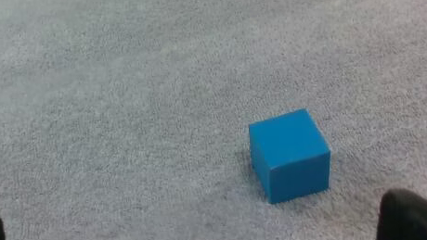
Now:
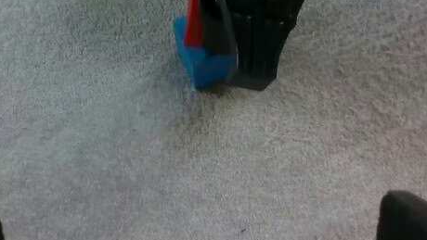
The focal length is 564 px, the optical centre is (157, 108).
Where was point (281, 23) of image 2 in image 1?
moved
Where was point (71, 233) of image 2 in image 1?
out of view
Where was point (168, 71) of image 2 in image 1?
[240, 183]
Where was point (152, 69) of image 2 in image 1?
[222, 180]
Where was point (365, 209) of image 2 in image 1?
out of view
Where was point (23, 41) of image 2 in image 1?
[89, 143]
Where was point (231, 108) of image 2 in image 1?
[312, 229]
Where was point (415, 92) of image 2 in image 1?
out of view
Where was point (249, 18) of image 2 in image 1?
moved
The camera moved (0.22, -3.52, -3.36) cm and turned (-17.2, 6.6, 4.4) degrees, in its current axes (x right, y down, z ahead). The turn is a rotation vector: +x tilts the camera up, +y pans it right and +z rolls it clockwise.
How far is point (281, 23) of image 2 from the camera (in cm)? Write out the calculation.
In image 1: it moved, so can't triangulate
Estimated depth ≈ 26.6 cm
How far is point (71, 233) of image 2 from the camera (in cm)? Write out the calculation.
In image 1: out of view, so can't triangulate
Estimated depth ≈ 32.7 cm
